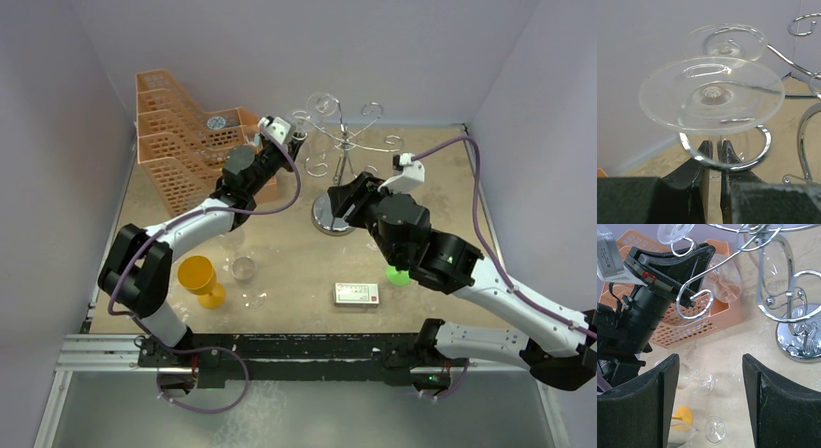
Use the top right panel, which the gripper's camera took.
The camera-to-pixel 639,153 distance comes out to 52.6 cm.
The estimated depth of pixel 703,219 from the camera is 6.9 cm.
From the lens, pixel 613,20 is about 36.0 cm away.
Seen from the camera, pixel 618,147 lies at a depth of 48.5 cm.
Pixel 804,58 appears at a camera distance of 70.1 cm.
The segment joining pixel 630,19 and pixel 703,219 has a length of 40.3 cm.
